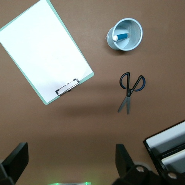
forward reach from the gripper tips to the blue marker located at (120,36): 328 millimetres
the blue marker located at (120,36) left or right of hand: right
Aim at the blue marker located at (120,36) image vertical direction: up
